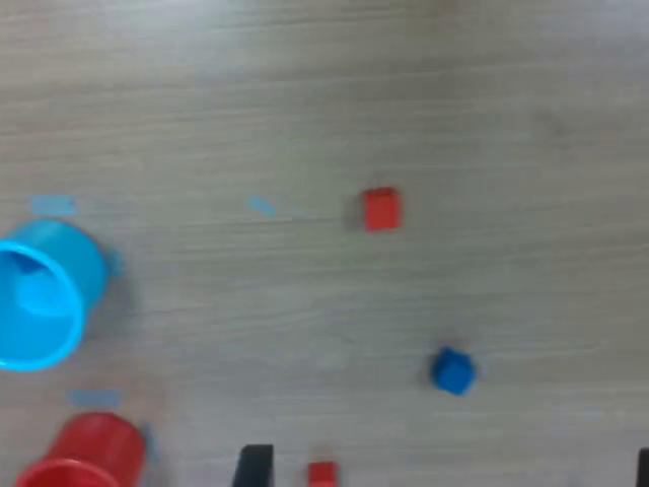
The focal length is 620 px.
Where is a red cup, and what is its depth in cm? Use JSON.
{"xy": [97, 448], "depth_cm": 50.2}
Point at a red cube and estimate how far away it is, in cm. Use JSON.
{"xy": [381, 202], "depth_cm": 44.9}
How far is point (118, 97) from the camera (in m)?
0.446
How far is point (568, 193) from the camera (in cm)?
47.3
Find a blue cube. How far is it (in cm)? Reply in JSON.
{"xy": [453, 370], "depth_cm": 50.5}
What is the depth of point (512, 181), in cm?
47.0
